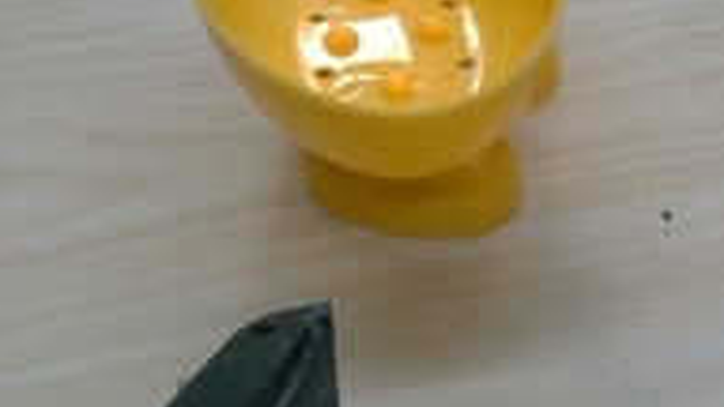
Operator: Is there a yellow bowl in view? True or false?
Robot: True
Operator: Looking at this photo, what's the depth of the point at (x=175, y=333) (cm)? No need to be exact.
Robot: Roughly 18 centimeters
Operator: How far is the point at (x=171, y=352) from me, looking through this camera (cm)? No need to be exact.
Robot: Roughly 17 centimeters
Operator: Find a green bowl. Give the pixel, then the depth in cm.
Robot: Green bowl not visible
